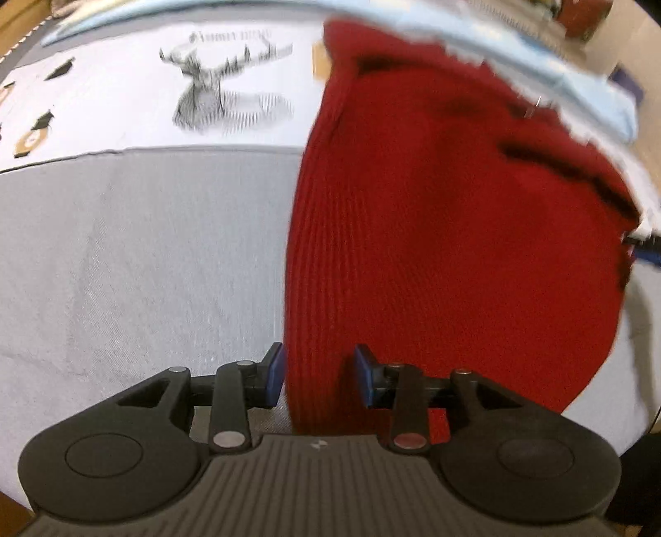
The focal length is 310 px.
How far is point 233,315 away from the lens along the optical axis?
197mm

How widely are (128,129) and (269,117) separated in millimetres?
150

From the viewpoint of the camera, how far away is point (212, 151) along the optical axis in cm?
24.6

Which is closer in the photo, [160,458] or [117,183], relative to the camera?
[160,458]

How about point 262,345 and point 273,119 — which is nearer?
point 262,345

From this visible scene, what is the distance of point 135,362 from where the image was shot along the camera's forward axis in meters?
0.17

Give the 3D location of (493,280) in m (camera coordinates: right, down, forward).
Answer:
(0.141, 0.004, 0.225)

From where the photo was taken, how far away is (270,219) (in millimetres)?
228

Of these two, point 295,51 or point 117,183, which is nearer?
point 117,183

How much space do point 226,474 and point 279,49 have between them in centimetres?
44.7

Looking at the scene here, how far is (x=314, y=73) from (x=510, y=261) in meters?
0.30

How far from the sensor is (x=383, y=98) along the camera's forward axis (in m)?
0.28

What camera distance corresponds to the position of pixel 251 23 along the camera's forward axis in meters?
0.36

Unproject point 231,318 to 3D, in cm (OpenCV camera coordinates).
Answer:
(-6.0, 2.9, 19.6)

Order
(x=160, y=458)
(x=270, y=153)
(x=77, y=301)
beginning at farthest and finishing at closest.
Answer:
(x=270, y=153) → (x=77, y=301) → (x=160, y=458)

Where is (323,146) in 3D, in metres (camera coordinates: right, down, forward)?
(0.002, -0.111, 0.250)

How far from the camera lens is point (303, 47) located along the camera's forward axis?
342 millimetres

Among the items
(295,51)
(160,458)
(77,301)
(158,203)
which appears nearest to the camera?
(160,458)

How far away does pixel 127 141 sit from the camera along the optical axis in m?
0.24

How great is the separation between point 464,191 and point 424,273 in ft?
0.32

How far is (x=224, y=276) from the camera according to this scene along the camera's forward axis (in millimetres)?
206

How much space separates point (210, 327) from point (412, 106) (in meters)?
0.29

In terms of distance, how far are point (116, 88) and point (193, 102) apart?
0.428 feet
